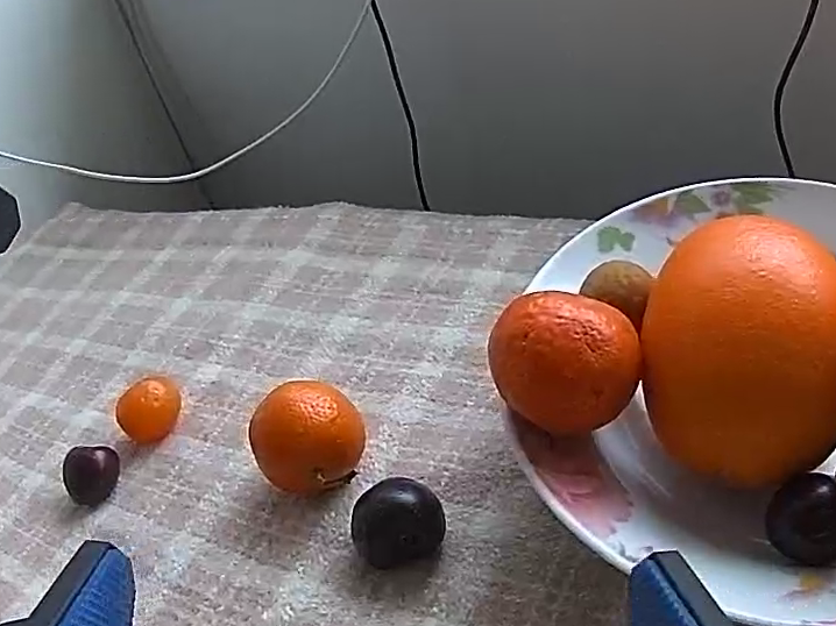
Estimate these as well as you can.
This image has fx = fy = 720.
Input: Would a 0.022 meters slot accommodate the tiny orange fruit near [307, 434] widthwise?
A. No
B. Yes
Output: A. No
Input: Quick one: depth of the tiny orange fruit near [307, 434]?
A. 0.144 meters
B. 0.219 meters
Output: B. 0.219 meters
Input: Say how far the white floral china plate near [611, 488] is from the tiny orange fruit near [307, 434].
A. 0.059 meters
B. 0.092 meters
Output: B. 0.092 meters
